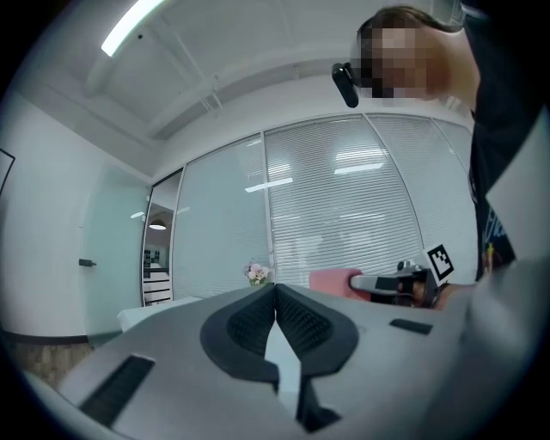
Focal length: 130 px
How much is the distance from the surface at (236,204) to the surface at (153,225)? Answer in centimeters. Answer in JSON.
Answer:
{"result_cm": 293.7}
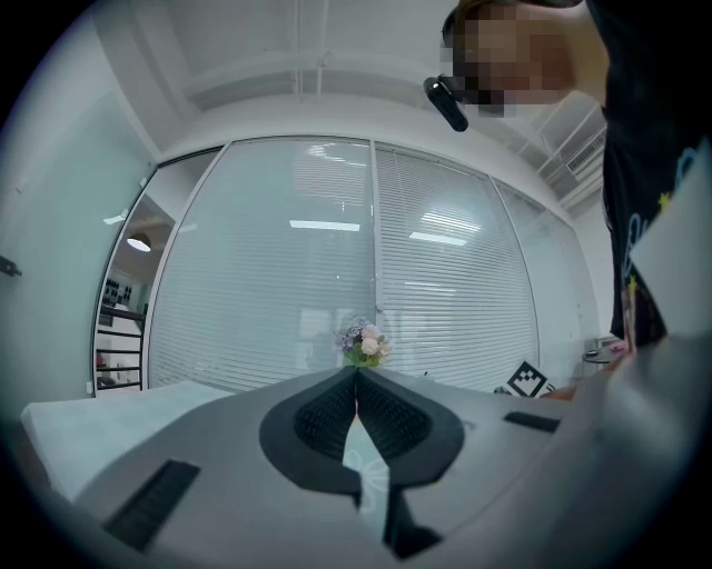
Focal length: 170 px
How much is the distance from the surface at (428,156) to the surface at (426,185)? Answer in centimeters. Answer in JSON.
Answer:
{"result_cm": 37.6}
